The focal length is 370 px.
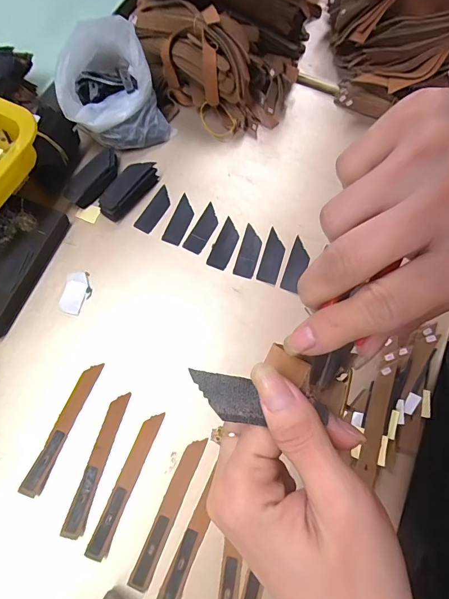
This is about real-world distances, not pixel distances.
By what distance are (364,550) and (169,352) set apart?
279 mm

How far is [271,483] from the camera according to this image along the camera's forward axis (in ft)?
0.49

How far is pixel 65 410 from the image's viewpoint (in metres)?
0.36

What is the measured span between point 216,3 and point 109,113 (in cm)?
19.4

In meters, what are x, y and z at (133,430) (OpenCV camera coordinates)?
(-0.088, 0.127, 0.357)

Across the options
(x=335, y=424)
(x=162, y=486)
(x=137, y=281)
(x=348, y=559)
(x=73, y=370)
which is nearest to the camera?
(x=348, y=559)

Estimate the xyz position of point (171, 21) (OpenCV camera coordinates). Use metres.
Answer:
(-0.065, -0.337, 0.449)

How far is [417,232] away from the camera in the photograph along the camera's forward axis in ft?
0.41

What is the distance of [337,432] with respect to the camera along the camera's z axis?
15.6cm

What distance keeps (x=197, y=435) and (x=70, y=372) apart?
0.473ft

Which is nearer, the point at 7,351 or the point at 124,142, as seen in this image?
the point at 7,351

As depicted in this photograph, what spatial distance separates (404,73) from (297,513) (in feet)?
1.76

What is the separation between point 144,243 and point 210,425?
0.710 feet

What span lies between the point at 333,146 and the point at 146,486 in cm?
44.6

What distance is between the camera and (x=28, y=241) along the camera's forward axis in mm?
408

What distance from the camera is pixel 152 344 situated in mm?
387

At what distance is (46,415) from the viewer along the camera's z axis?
1.189 feet

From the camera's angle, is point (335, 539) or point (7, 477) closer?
point (335, 539)

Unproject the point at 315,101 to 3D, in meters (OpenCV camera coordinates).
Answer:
(0.126, -0.272, 0.509)

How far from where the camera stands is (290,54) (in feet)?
1.63

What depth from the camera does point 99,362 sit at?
38.1 cm

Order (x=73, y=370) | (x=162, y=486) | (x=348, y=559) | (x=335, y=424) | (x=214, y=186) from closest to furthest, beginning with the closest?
(x=348, y=559) < (x=335, y=424) < (x=162, y=486) < (x=73, y=370) < (x=214, y=186)

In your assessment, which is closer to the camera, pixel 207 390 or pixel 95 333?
pixel 207 390
